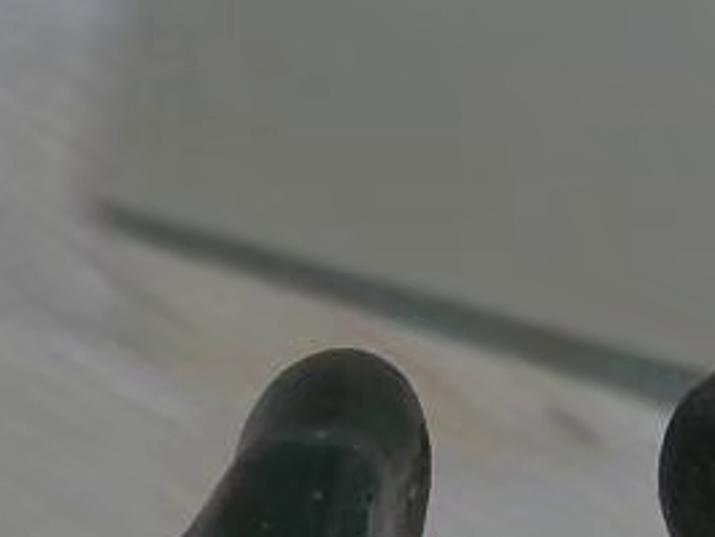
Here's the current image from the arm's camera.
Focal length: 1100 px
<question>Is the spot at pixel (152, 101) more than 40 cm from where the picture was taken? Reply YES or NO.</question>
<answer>NO.</answer>
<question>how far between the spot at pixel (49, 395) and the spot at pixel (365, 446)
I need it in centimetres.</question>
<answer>14.6 cm.</answer>
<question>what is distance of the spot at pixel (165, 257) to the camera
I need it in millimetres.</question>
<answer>199 mm.</answer>
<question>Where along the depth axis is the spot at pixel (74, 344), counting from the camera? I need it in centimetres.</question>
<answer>20.8 cm.</answer>
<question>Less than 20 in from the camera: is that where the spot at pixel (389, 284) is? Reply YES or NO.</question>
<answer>YES.</answer>
